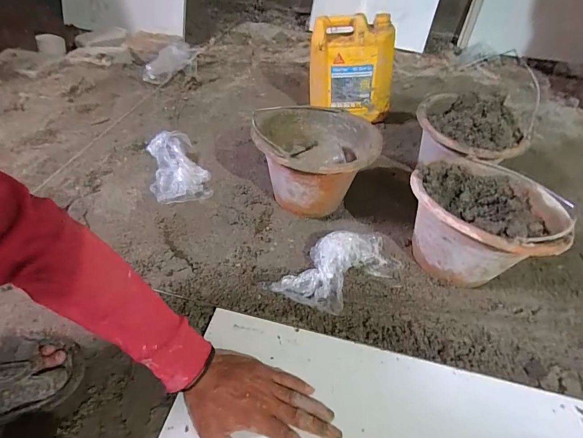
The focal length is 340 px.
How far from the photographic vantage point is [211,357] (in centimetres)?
42.9

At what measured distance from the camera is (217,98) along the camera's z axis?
1068mm

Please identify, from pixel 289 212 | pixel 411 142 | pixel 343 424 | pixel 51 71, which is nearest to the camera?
pixel 343 424

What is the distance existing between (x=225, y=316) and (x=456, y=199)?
0.468 metres

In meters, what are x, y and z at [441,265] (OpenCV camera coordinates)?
(0.275, 0.086, 0.616)

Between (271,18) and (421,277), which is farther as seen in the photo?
(271,18)

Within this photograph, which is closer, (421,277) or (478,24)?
(421,277)

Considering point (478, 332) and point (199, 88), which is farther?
point (199, 88)

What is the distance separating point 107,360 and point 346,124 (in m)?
0.637

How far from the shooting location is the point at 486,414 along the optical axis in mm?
445

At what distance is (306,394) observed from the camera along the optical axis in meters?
0.436

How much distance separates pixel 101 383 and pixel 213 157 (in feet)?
1.923

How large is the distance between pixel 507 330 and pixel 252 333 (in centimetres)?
44.3

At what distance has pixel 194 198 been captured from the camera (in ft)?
2.438

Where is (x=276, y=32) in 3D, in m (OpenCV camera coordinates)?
(-0.076, -0.968, 1.746)

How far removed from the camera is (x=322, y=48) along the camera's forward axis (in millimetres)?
890

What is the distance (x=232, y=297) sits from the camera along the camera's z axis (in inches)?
21.91

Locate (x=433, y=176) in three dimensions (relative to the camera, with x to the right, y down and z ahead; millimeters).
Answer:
(255, -76, 602)

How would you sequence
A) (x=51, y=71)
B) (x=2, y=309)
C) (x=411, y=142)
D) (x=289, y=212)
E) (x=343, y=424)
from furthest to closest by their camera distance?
(x=51, y=71) → (x=411, y=142) → (x=289, y=212) → (x=2, y=309) → (x=343, y=424)

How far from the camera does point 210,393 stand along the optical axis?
39.9 centimetres

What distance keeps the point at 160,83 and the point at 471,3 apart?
169.5 centimetres

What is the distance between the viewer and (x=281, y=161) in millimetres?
594

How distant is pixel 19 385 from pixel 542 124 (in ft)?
4.974
